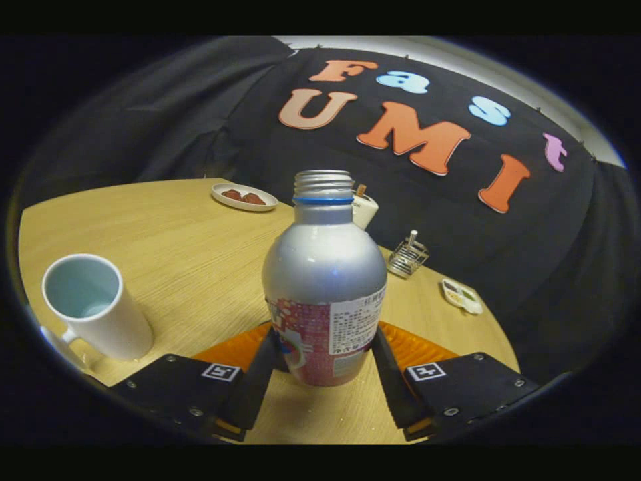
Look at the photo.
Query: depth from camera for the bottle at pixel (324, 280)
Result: The distance from the camera to the bottle at pixel (324, 280) comes out to 83 mm.
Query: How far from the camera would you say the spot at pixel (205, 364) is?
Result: The distance from the camera to the spot at pixel (205, 364) is 67 mm.
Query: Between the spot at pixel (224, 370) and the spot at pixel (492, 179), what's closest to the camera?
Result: Depth-wise, of the spot at pixel (224, 370) and the spot at pixel (492, 179), the nearer is the spot at pixel (224, 370).
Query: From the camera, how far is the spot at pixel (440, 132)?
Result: Relative to the camera, the spot at pixel (440, 132) sits at a depth of 612 mm.
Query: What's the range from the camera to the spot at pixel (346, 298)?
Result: From the viewpoint of this photo, the spot at pixel (346, 298) is 85 mm away.
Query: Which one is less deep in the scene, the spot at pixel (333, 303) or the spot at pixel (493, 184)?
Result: Between the spot at pixel (333, 303) and the spot at pixel (493, 184), the one closer to the camera is the spot at pixel (333, 303).
